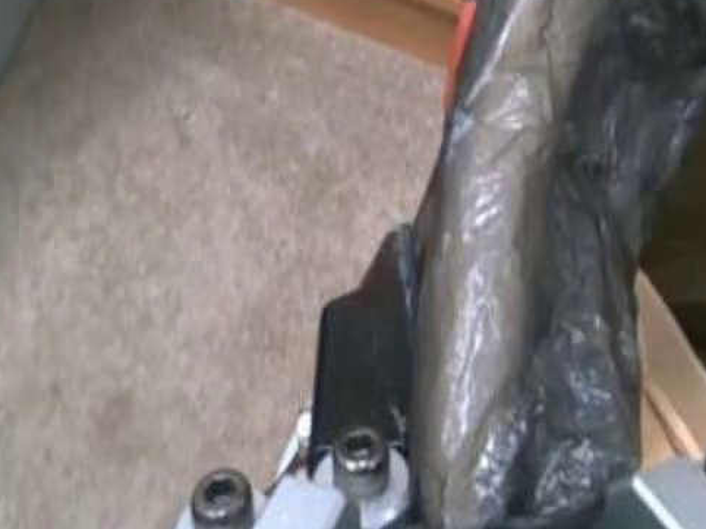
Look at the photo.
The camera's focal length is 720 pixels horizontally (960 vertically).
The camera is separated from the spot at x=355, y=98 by 0.683 meters.
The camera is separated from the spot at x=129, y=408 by 0.478 meters.
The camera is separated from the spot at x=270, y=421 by 0.490 meters.
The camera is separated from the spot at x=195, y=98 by 0.647 meters.
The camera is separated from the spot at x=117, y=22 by 0.687 meters.
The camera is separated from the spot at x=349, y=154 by 0.641 meters.
